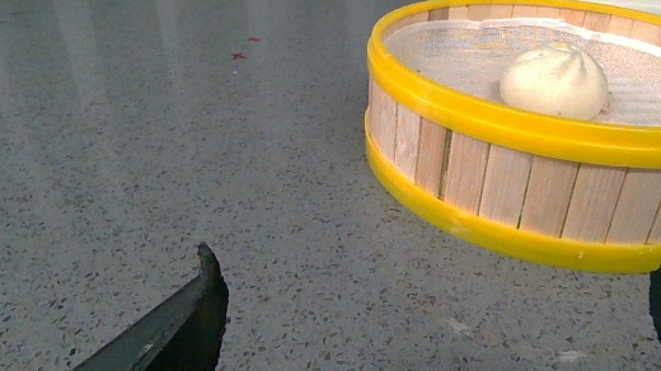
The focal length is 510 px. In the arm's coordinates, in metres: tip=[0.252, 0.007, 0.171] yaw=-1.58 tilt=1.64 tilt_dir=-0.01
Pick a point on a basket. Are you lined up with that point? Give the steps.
Basket: at (580, 191)
Going straight down, the gripper lands: below the image
Offset right in the image: about 0.067 m
Offset up in the image: about 0.095 m
Image right, in the arm's axes = (cos(yaw), sin(yaw)) = (cos(-1.58), sin(-1.58)) = (-0.009, -1.000)
Image up, in the arm's axes = (-sin(yaw), cos(yaw)) = (1.000, -0.009)
Move = offset right * image right + offset up * image up = 0.067 * (-0.009, -1.000) + 0.095 * (1.000, -0.009) = (0.094, -0.068) m
Target = tip + move = (0.252, 0.007) + (0.094, -0.068) = (0.346, -0.061) m
Distance to move = sqrt(0.094^2 + (-0.068)^2) = 0.116 m
Lined up (within 0.02 m)? 0.116 >= 0.02, so no
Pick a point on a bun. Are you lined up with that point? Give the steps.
Bun: at (554, 80)
Going straight down, the gripper lands: below the image
Offset right in the image: about 0.078 m
Offset up in the image: about 0.178 m
Image right, in the arm's axes = (cos(yaw), sin(yaw)) = (cos(-1.58), sin(-1.58)) = (-0.009, -1.000)
Image up, in the arm's axes = (-sin(yaw), cos(yaw)) = (1.000, -0.009)
Move = offset right * image right + offset up * image up = 0.078 * (-0.009, -1.000) + 0.178 * (1.000, -0.009) = (0.177, -0.080) m
Target = tip + move = (0.252, 0.007) + (0.177, -0.080) = (0.429, -0.073) m
Distance to move = sqrt(0.177^2 + (-0.080)^2) = 0.194 m
Lined up (within 0.02 m)? 0.194 >= 0.02, so no
